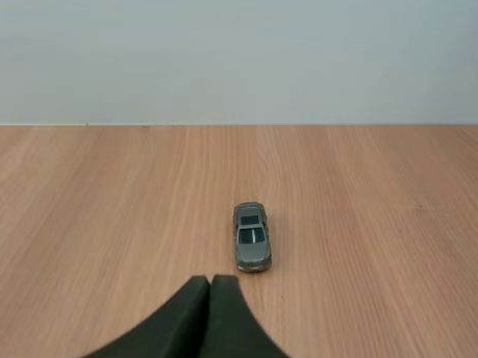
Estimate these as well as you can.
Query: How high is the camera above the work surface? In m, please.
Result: It's 0.224 m up.
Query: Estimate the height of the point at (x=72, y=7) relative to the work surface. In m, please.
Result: It's 0.130 m up.
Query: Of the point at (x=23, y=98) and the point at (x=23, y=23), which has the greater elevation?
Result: The point at (x=23, y=23) is higher.
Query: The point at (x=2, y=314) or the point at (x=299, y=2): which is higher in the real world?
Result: The point at (x=299, y=2) is higher.
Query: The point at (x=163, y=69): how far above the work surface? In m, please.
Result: It's 0.065 m up.
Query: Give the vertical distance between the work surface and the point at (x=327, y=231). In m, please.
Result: It's 0.000 m up.
